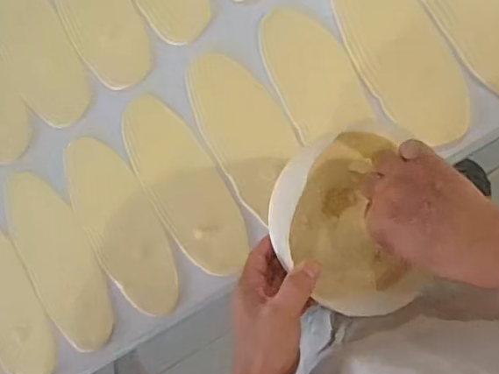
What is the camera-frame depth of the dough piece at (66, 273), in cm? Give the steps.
Edge pixels: (17, 172), (98, 349)
Real size parallel to the image plane ≈ 23.8 cm
Size in pixels = sqrt((98 - 17)^2 + (349 - 172)^2) = 195 px
Focal length ≈ 540 px
Depth = focal length * real size / size in pixels = 540 * 23.8 / 195 = 65.9 cm
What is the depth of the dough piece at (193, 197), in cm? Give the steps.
Edge pixels: (134, 100), (237, 273)
Real size parallel to the image plane ≈ 23.6 cm
Size in pixels = sqrt((237 - 134)^2 + (273 - 100)^2) = 201 px
Depth = focal length * real size / size in pixels = 540 * 23.6 / 201 = 63.4 cm
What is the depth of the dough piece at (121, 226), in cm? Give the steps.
Edge pixels: (77, 138), (168, 314)
Real size parallel to the image plane ≈ 23.7 cm
Size in pixels = sqrt((168 - 77)^2 + (314 - 138)^2) = 198 px
Depth = focal length * real size / size in pixels = 540 * 23.7 / 198 = 64.6 cm
